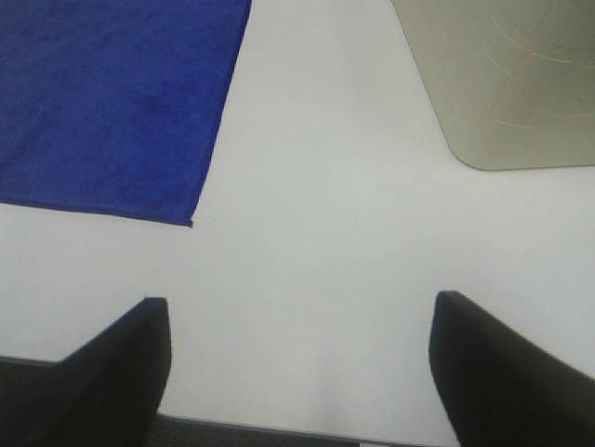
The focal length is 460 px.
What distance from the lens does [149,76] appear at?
1.540ft

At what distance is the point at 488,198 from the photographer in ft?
1.35

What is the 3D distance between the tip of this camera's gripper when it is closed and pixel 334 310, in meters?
0.23

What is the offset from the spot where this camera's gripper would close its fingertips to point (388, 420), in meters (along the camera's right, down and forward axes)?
(0.059, 0.109, 0.189)

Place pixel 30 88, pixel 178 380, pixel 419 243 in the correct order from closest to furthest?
pixel 178 380
pixel 419 243
pixel 30 88

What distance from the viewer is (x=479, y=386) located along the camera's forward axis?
0.10 m

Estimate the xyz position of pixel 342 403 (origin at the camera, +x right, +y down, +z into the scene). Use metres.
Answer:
(0.030, 0.131, 0.313)

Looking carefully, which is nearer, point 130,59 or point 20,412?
point 20,412

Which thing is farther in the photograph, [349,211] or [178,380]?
[349,211]

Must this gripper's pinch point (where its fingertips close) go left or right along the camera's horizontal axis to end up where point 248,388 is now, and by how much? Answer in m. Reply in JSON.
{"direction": "left", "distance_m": 0.033}

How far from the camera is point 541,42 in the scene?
30.3 centimetres

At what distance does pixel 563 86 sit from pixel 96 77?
41.1 centimetres

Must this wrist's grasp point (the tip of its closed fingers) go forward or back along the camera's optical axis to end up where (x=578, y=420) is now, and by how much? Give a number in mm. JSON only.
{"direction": "back", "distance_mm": 55}

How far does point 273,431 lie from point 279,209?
0.558 ft

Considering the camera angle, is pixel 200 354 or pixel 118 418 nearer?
pixel 118 418

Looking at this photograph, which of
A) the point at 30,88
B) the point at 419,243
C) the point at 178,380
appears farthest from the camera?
the point at 30,88

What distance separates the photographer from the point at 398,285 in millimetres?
361

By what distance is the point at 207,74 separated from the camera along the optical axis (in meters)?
0.48

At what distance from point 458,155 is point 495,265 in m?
0.11

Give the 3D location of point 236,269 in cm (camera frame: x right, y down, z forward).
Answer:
(-4.8, 4.8, 36.2)

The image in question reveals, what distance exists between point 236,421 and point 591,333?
26.5 centimetres

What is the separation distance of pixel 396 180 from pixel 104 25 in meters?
0.35

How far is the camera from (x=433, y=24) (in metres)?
0.44

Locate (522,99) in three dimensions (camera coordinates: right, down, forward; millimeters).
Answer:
(164, -79, 343)

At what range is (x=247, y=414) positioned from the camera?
30.7 centimetres

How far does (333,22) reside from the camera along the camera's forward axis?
0.53 metres

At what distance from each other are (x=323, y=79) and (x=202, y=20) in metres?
0.16
